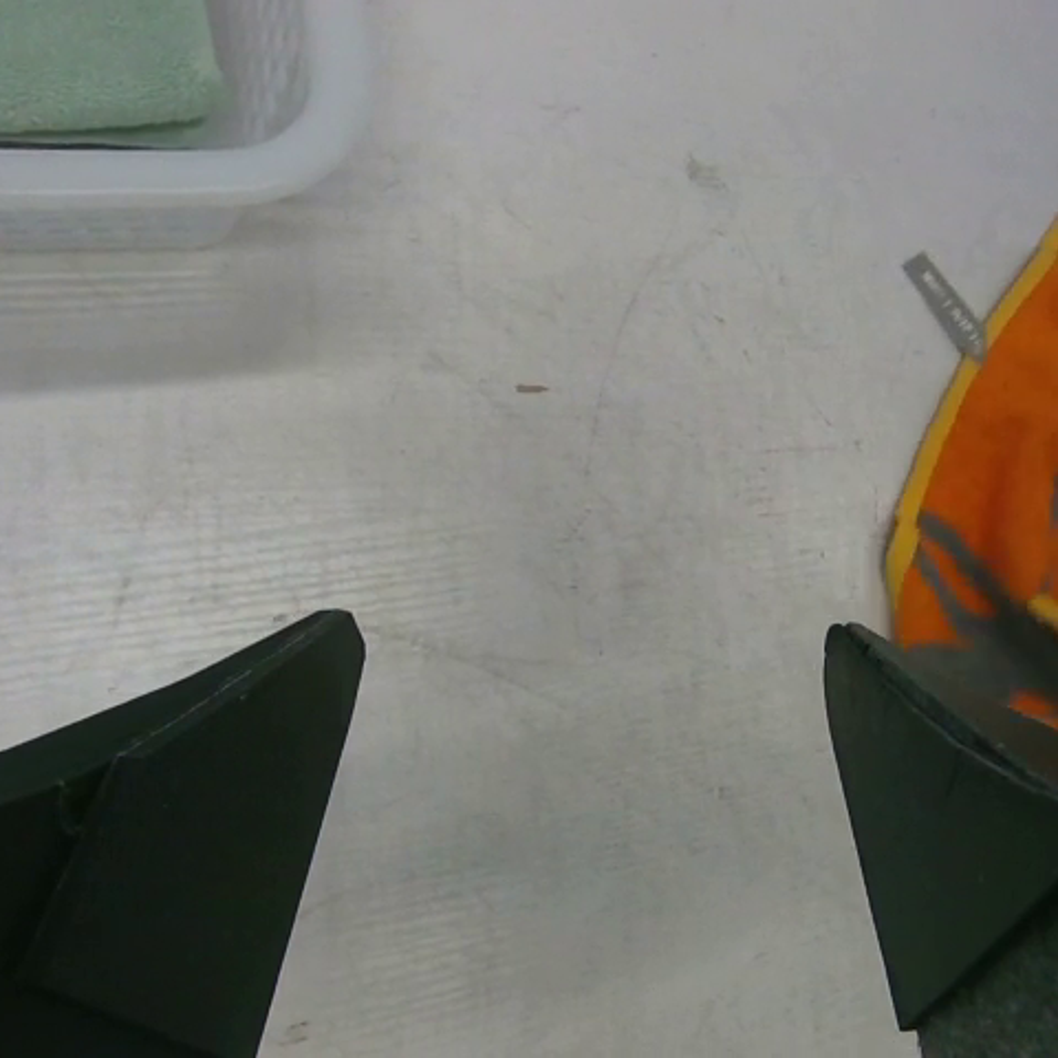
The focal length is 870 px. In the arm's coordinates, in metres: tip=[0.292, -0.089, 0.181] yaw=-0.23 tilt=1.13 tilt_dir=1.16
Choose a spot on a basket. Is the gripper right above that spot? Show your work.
Basket: pixel (296, 60)
Spot straight below the gripper: (442, 681)
Gap right in the image ≈ -0.061 m
Gap up in the image ≈ 0.156 m
Image right, in the arm's axes = (cos(yaw), sin(yaw)) = (cos(-0.23), sin(-0.23)) = (0.974, -0.228)
Image up, in the arm's axes = (-sin(yaw), cos(yaw)) = (0.228, 0.974)
Move = gap right × image right + gap up × image up = -0.061 × (0.974, -0.228) + 0.156 × (0.228, 0.974) = (-0.024, 0.166) m
New position = tip + move = (0.292, -0.089) + (-0.024, 0.166) = (0.268, 0.077) m
Length of the move = √((-0.024)² + 0.166²) = 0.168 m
Lined up (within 0.02 m)? 0.168 ≥ 0.02, so no
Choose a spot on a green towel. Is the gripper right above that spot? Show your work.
Green towel: pixel (7, 67)
Spot straight below the gripper: (442, 681)
Gap right in the image ≈ -0.139 m
Gap up in the image ≈ 0.166 m
Image right, in the arm's axes = (cos(yaw), sin(yaw)) = (cos(-0.23), sin(-0.23)) = (0.974, -0.228)
Image up, in the arm's axes = (-sin(yaw), cos(yaw)) = (0.228, 0.974)
Move = gap right × image right + gap up × image up = -0.139 × (0.974, -0.228) + 0.166 × (0.228, 0.974) = (-0.098, 0.193) m
New position = tip + move = (0.292, -0.089) + (-0.098, 0.193) = (0.194, 0.104) m
Length of the move = √((-0.098)² + 0.193²) = 0.216 m
Lined up (within 0.02 m)? 0.216 ≥ 0.02, so no
